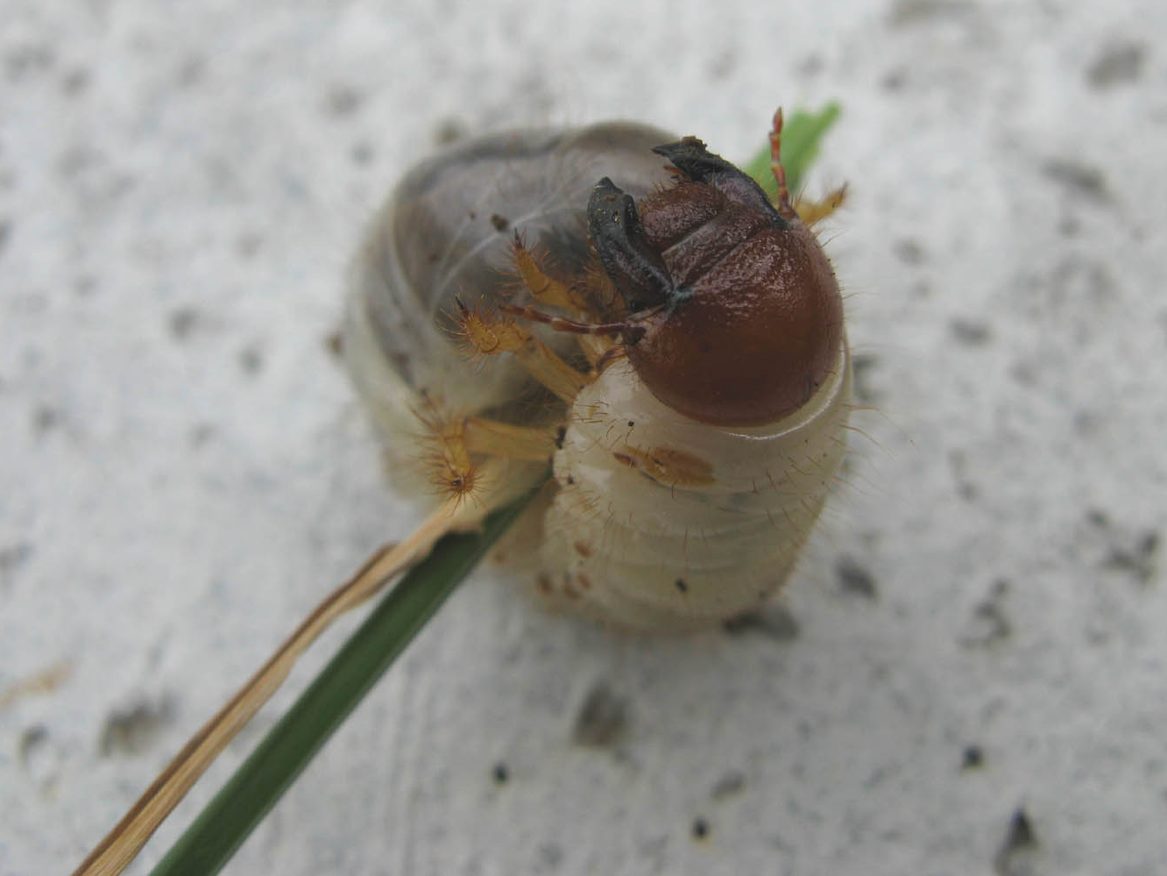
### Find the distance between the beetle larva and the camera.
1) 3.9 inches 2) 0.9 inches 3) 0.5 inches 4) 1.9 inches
4

